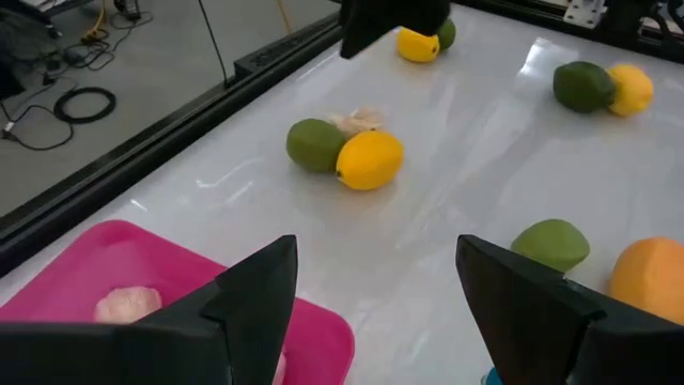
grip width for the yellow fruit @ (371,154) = 6.0 cm
